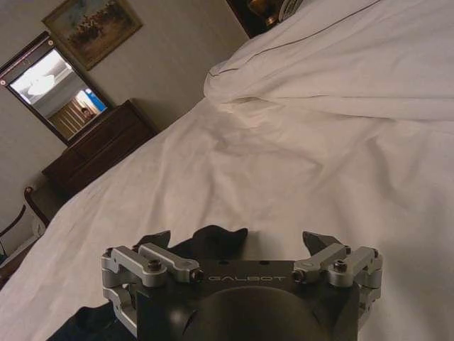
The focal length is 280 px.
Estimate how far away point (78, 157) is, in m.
2.774
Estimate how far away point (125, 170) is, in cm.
112.7
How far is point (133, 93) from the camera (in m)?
3.163
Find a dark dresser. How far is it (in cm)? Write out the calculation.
Pixel: (122, 131)
Edges: (51, 182), (141, 116)
Span in the image = √((141 - 51)² + (182 - 116)²) = 112 px
Actual span ≈ 112.5 cm
Depth = focal length · actual span / span in the image = 280 · 112.5 / 112 = 281.2 cm
